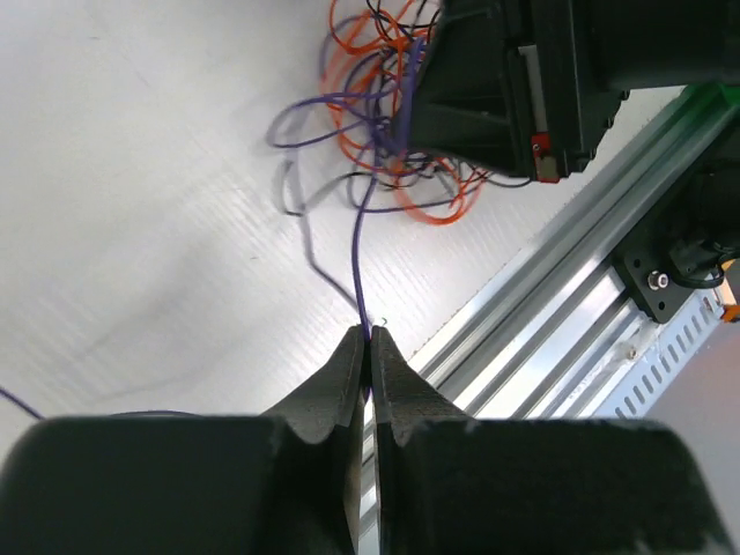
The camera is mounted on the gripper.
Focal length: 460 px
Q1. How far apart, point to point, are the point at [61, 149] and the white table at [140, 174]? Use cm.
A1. 3.4 cm

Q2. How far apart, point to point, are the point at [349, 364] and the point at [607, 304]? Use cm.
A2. 27.3 cm

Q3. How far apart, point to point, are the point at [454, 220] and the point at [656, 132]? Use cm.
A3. 18.5 cm

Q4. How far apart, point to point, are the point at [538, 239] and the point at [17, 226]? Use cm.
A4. 28.5 cm

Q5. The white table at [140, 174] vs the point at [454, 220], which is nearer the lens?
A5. the white table at [140, 174]

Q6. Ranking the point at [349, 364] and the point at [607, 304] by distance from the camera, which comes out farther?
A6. the point at [607, 304]

